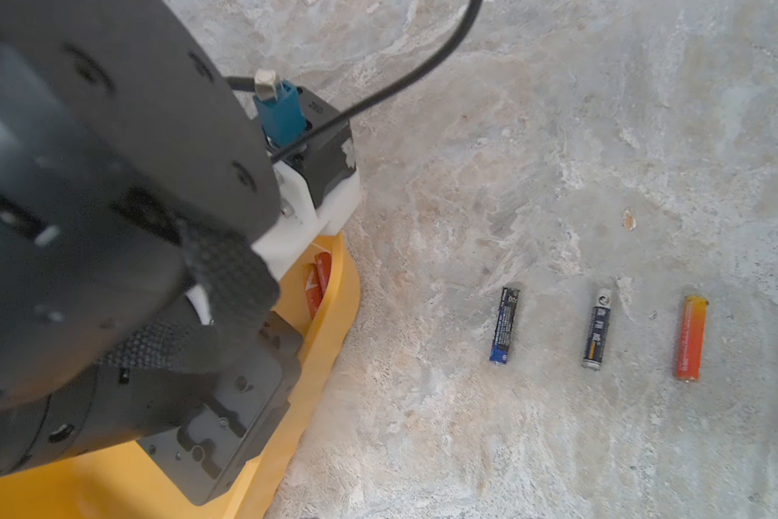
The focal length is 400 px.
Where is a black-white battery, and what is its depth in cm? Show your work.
Location: (601, 312)
Endpoints: (590, 368), (607, 290)
Size in pixels = sqrt((607 - 590)**2 + (368 - 290)**2) = 80 px
Physical size ~ 4.2 cm
Distance from the camera = focal length * physical size / size in pixels = 400 * 4.2 / 80 = 21.0 cm
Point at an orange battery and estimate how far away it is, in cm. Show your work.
Location: (693, 322)
Endpoints: (686, 381), (696, 295)
Size in pixels = sqrt((696 - 686)**2 + (381 - 295)**2) = 87 px
Physical size ~ 4.4 cm
Distance from the camera = focal length * physical size / size in pixels = 400 * 4.4 / 87 = 20.2 cm
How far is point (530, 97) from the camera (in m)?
0.271
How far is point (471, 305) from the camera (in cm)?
25.2
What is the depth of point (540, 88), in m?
0.271
